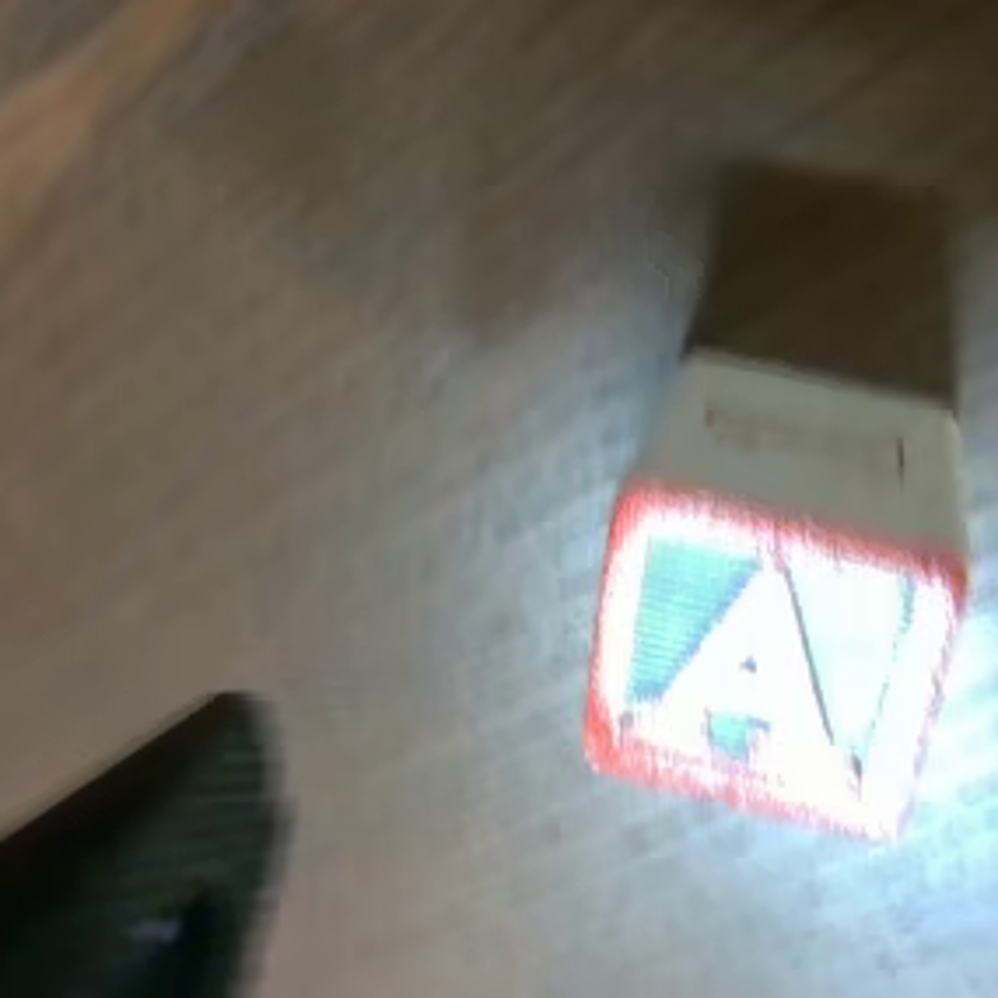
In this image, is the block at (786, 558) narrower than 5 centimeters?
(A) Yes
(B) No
(A)
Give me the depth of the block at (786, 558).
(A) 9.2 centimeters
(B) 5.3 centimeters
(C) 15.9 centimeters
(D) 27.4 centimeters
(A)
